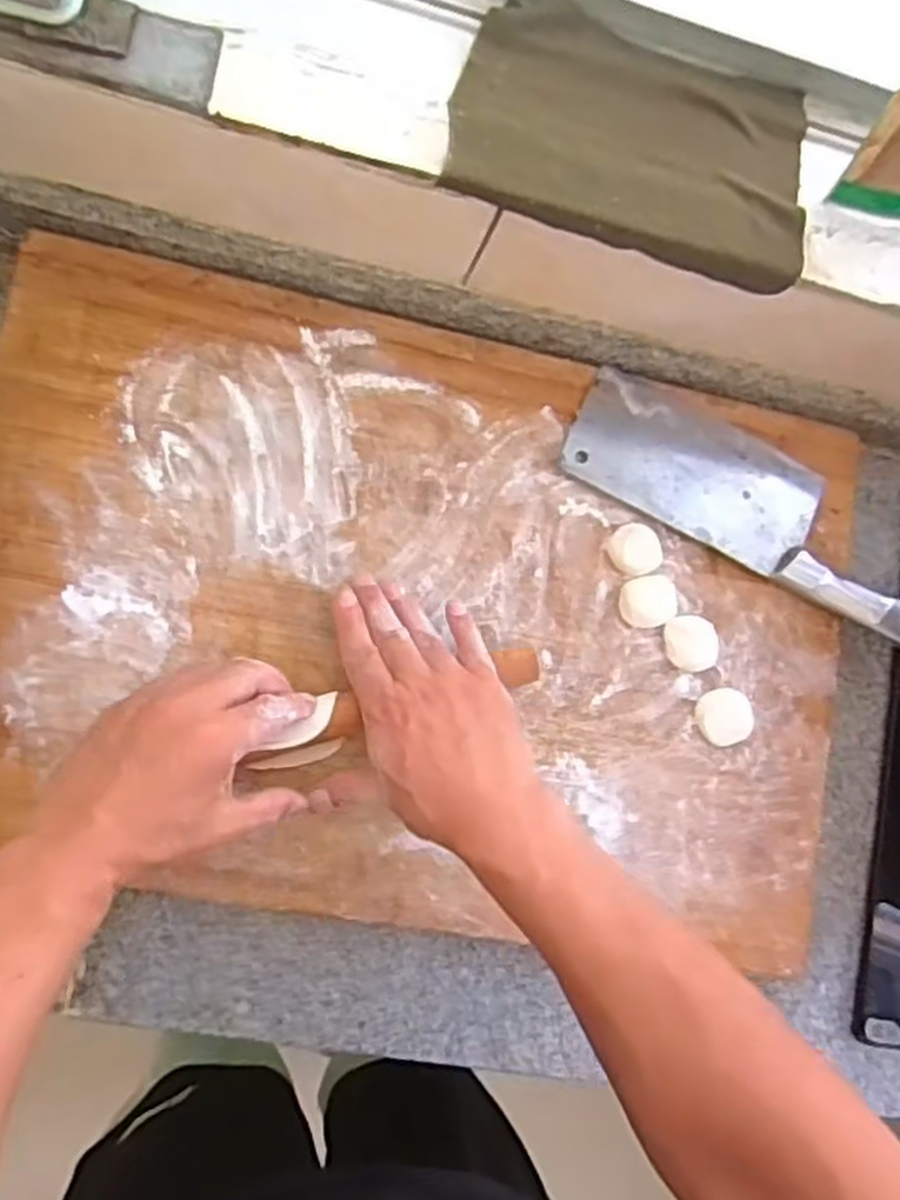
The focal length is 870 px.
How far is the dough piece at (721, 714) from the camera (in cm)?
58.6
